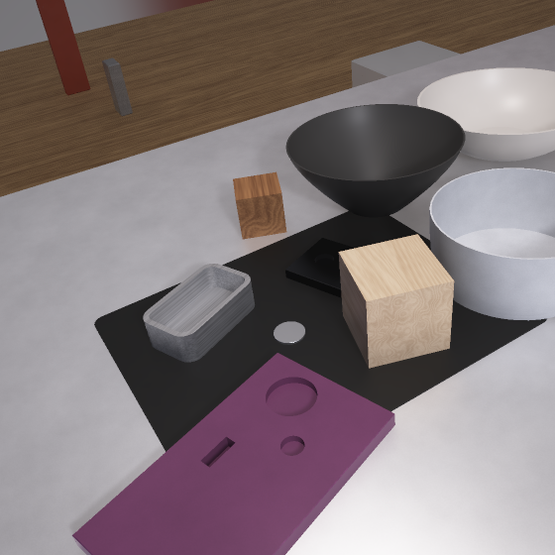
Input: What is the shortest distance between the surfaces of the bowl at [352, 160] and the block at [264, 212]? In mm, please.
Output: About 22 millimetres.
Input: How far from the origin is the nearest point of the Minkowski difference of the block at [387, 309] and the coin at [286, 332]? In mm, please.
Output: About 33 millimetres.
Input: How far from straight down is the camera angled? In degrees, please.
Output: About 54 degrees.
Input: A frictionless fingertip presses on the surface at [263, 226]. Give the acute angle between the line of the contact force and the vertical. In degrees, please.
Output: About 90 degrees.
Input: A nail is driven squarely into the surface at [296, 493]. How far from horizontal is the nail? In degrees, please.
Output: About 90 degrees.
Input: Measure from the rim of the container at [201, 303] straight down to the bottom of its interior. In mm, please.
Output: About 22 millimetres.
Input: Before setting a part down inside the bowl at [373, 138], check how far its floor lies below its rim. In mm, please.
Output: About 66 millimetres.
